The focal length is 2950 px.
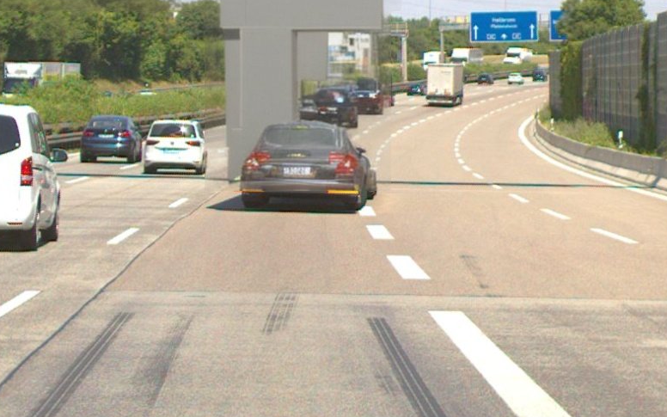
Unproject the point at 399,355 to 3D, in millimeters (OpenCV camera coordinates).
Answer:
(467, 1043, 20988)

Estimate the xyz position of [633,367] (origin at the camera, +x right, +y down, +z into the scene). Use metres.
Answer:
(2.04, 1.07, 20.02)

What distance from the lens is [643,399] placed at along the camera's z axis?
17646 millimetres

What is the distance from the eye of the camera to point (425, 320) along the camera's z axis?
81.5ft

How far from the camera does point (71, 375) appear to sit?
62.1 ft

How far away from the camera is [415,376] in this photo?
748 inches

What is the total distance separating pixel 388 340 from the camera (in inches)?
885

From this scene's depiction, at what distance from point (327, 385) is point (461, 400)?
1336 mm

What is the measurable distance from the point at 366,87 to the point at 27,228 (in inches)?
800

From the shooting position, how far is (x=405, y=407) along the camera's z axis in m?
17.0

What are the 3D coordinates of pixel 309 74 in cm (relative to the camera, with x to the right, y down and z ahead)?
(-46, -250, 5523)

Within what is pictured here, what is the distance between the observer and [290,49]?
55.2m

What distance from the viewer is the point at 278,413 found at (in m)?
16.5

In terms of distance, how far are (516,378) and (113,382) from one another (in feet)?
8.63

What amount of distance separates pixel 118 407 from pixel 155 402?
0.73 ft

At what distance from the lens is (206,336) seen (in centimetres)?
2272
